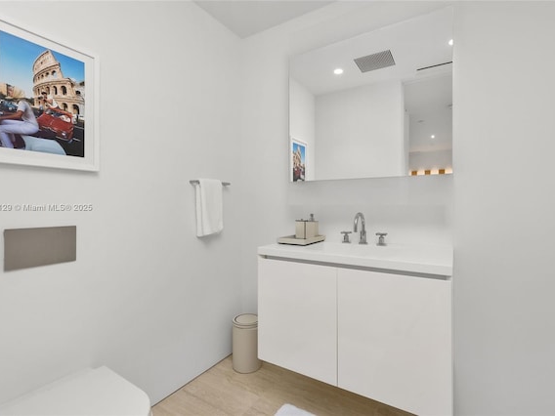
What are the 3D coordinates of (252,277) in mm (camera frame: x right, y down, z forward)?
(-187, 527, 2277)

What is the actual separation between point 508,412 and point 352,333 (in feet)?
2.85

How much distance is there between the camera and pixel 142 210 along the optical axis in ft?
5.36

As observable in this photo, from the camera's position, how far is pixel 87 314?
139 cm

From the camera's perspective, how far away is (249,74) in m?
2.31

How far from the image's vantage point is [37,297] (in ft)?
4.03

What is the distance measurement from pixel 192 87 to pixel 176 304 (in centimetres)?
136

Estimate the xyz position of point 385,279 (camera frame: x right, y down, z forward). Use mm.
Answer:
(479, 318, 1333)

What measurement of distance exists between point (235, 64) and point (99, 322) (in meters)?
1.91

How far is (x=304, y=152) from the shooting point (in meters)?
2.01

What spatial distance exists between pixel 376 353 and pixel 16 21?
2.00 m

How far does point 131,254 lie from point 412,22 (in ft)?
6.37

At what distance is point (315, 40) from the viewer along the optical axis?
200 centimetres

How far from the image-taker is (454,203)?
1567mm

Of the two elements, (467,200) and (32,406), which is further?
(467,200)

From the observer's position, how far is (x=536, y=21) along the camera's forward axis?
1.38 meters

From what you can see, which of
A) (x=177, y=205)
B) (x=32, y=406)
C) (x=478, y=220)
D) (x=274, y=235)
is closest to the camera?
(x=32, y=406)

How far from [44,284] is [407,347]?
155cm

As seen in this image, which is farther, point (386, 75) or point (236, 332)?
point (236, 332)

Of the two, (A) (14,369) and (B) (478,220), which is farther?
(B) (478,220)

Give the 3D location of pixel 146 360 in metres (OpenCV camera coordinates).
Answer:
(-0.71, 0.83, 1.65)

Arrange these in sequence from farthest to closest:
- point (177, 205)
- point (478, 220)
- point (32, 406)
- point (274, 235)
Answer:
point (274, 235) → point (177, 205) → point (478, 220) → point (32, 406)

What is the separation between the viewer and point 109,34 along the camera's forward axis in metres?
1.48
